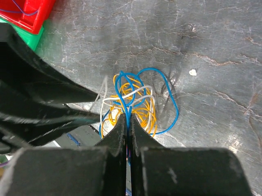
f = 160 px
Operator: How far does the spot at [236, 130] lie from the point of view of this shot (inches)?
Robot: About 5.6 in.
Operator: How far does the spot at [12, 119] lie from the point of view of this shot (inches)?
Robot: About 4.4 in.
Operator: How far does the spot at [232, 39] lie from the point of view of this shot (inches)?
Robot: About 5.0 in.
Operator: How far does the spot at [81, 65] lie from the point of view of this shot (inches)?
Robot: About 10.0 in.
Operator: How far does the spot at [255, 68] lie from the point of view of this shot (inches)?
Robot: About 4.8 in.
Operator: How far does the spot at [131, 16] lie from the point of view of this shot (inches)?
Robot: About 7.0 in.
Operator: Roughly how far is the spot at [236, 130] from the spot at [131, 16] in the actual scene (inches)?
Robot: About 6.2 in.
